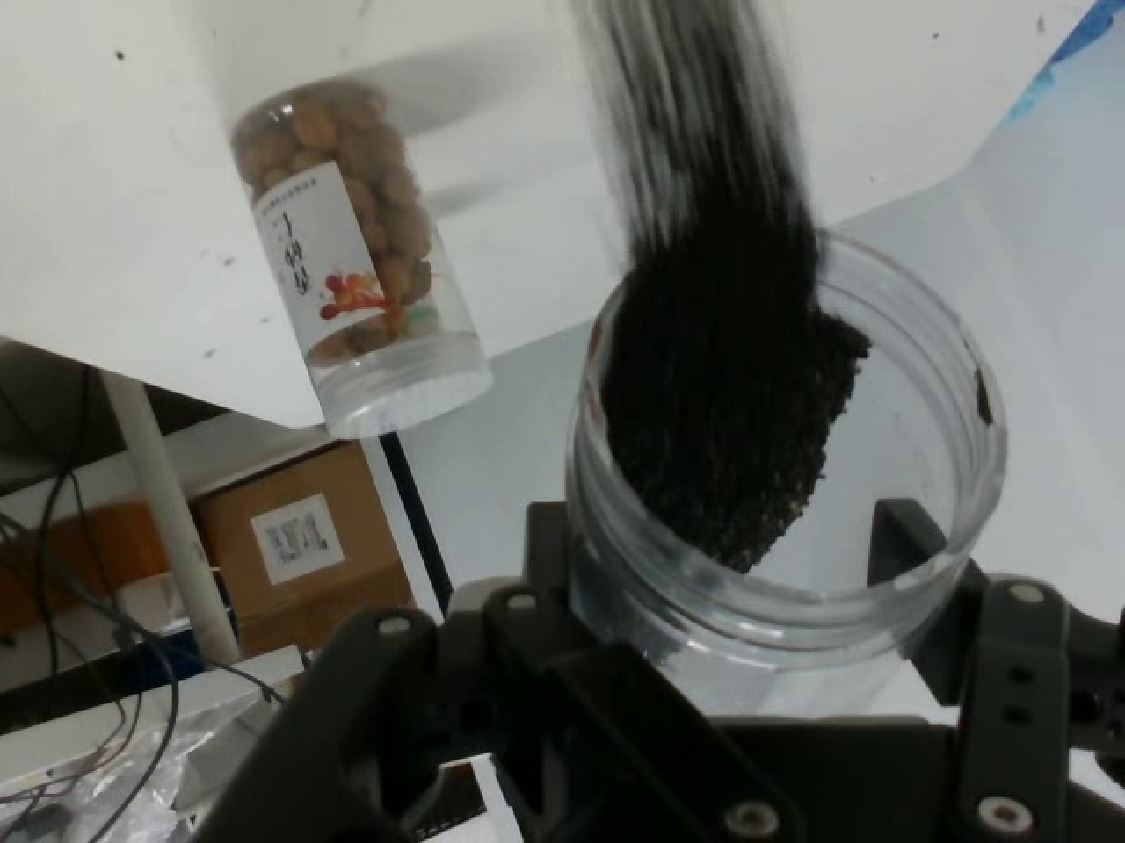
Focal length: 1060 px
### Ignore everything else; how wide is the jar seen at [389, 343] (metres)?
0.060

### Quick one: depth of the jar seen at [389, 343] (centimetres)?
37.0

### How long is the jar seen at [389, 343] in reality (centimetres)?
12.9

